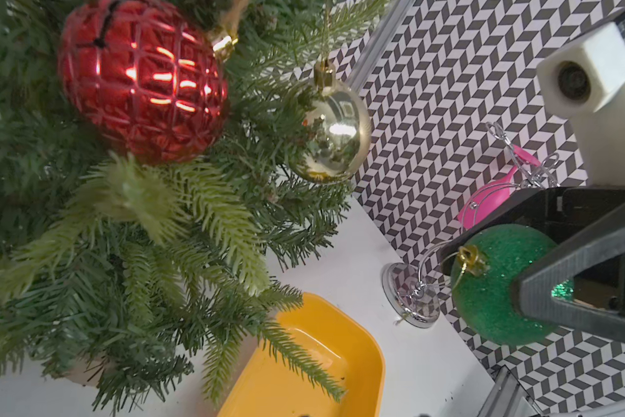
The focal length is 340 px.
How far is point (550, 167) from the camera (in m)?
0.642
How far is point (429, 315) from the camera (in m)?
0.715
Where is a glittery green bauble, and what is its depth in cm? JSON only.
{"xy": [511, 246], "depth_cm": 15.7}
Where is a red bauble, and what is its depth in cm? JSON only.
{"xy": [141, 75], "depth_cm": 10.9}
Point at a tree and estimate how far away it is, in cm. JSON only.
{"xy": [124, 284], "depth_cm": 18.4}
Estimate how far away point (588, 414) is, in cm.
39.9
